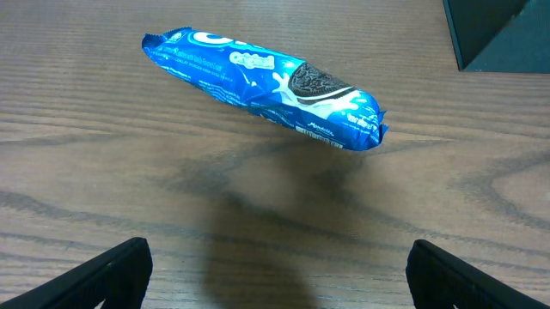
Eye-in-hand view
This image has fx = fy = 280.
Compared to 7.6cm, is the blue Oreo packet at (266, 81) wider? Nope
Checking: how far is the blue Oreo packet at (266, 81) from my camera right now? 19.3cm
